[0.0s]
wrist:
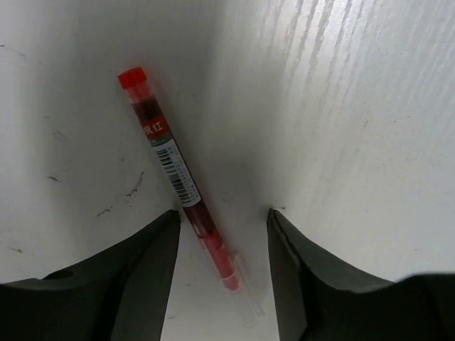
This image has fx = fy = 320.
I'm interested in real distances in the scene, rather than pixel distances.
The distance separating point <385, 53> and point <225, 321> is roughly 0.159 meters.
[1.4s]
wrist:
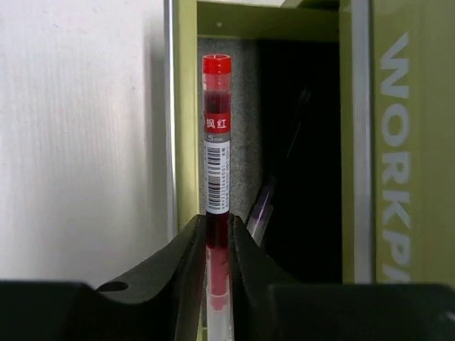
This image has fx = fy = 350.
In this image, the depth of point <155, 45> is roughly 0.281 meters.
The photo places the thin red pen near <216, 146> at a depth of 0.118 meters.
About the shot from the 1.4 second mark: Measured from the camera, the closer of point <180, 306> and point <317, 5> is point <180, 306>.
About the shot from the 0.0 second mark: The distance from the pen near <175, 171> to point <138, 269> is 0.051 meters.
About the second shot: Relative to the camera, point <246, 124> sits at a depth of 0.274 meters.
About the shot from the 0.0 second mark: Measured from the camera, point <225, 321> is 0.183 meters away.
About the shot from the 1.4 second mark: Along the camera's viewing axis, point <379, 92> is 0.154 meters out.
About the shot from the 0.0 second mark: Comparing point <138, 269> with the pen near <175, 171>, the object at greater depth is the pen near <175, 171>.
